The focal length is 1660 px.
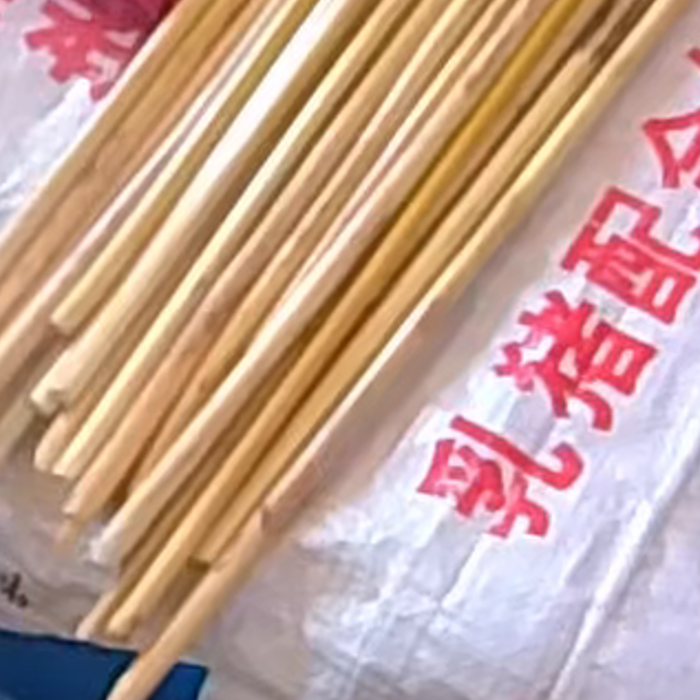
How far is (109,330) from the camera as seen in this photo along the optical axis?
1.705ft

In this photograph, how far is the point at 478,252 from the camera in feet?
1.764

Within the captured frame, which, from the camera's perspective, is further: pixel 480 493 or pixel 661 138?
pixel 661 138

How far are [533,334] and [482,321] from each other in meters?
0.017

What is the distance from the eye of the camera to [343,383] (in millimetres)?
521

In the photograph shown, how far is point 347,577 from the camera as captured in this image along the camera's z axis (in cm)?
50.0

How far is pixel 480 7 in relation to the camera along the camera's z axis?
0.561 metres

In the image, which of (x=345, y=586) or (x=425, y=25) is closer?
(x=345, y=586)

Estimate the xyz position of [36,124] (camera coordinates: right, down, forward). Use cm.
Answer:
(-10.6, -7.7, 56.5)

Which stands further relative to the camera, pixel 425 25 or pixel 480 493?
pixel 425 25

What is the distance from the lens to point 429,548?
0.497 meters

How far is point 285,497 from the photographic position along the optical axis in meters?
0.504

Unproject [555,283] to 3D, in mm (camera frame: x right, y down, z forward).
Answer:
(67, -22, 538)

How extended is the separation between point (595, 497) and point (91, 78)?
226mm

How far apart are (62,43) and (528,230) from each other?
17.5 centimetres

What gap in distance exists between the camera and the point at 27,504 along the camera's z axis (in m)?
0.513

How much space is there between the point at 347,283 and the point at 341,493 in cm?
6.9

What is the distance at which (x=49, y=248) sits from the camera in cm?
53.7

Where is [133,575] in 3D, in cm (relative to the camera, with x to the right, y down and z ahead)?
(-6.3, 6.6, 49.2)

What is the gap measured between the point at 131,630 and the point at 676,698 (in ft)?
0.516

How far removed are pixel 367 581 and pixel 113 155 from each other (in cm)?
16.5
